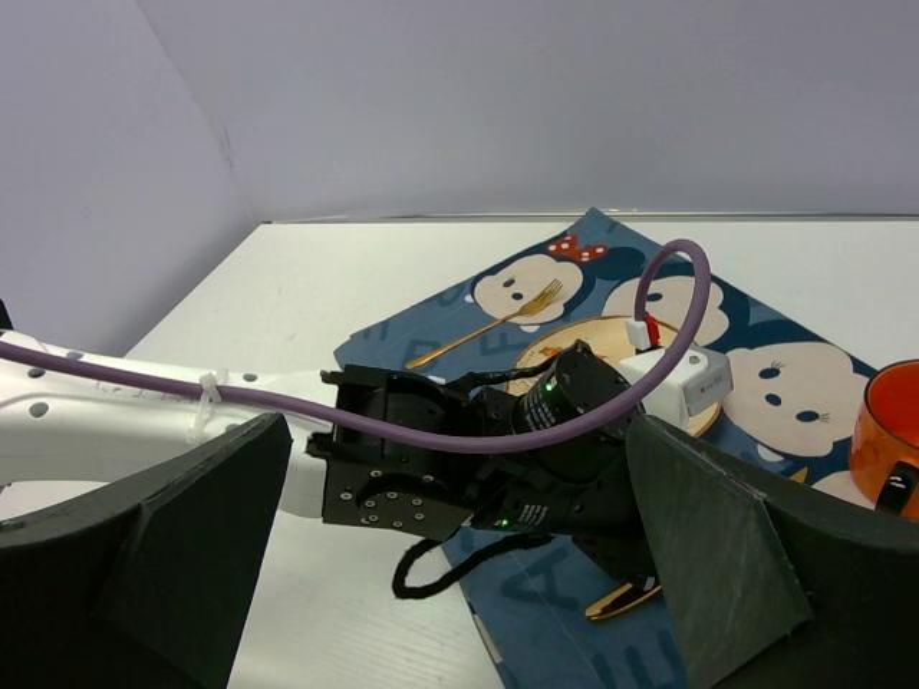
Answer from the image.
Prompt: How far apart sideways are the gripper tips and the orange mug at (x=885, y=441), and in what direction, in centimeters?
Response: 29.0 cm to the right

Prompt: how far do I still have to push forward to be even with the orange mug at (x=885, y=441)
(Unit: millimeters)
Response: Roughly 117 mm

